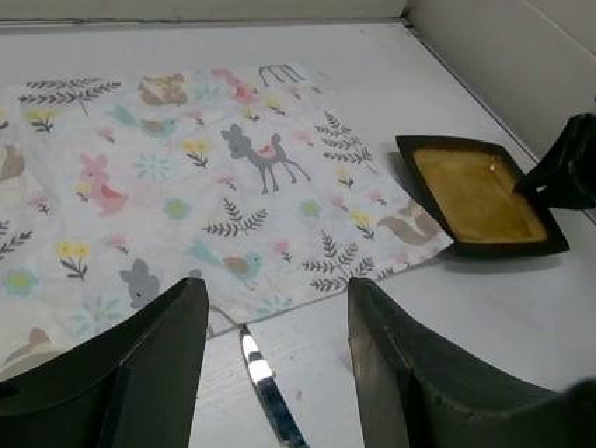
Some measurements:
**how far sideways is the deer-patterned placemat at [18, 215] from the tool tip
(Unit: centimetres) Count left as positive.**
23.9

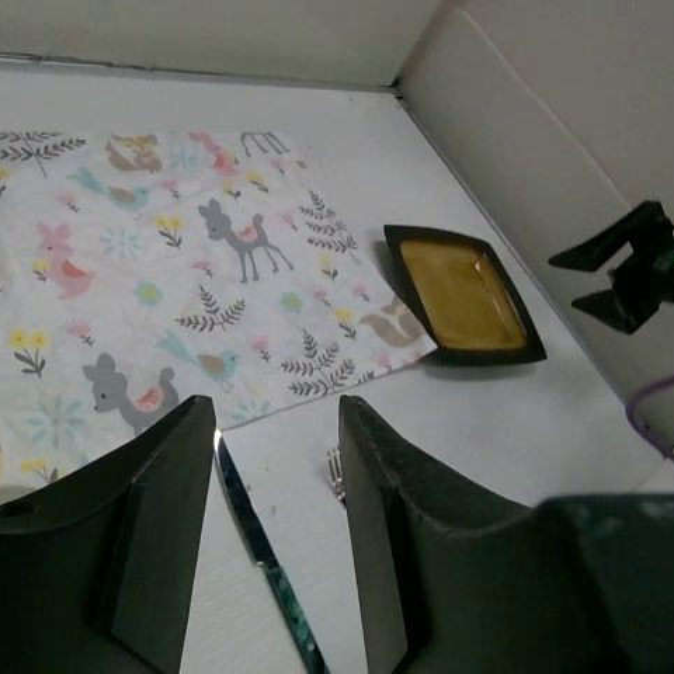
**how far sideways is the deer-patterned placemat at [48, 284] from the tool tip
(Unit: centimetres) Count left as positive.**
19.7

